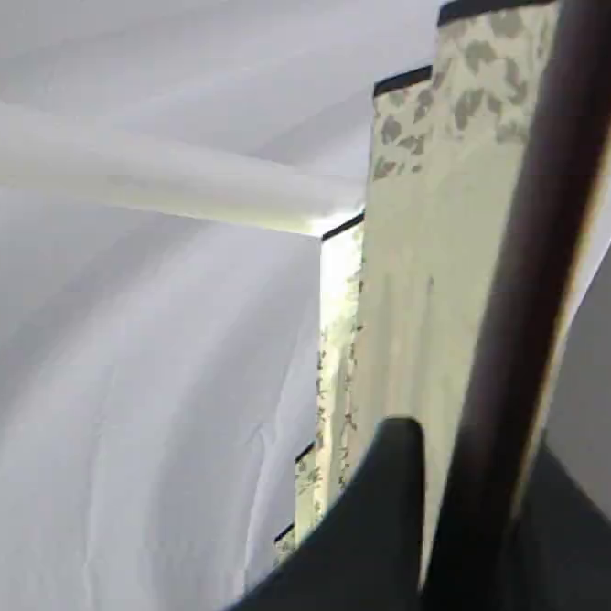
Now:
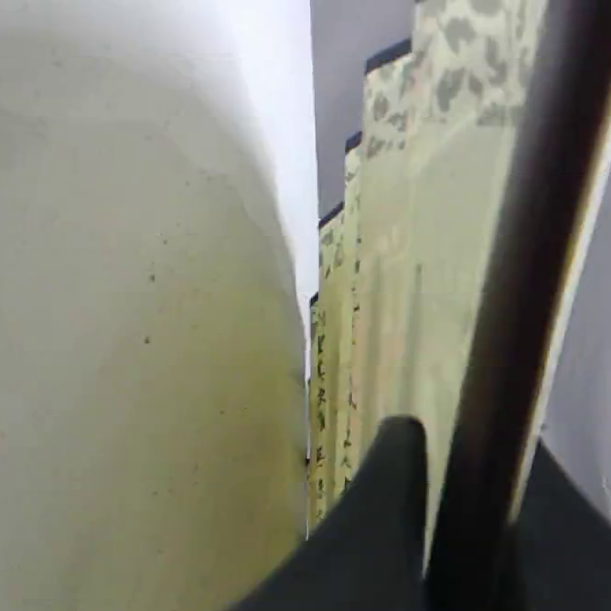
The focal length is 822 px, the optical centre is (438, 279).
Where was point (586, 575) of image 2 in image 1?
on the gripper
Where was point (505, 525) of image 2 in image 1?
on the gripper
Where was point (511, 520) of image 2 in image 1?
on the gripper
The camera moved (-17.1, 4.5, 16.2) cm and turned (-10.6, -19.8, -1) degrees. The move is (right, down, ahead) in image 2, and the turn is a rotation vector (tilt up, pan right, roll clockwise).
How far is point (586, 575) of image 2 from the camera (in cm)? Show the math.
Same point in image 1: it moves with the camera, so can't triangulate
Depth: about 7.4 cm
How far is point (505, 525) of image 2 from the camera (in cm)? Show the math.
Same point in image 1: it moves with the camera, so can't triangulate
Depth: about 8.4 cm
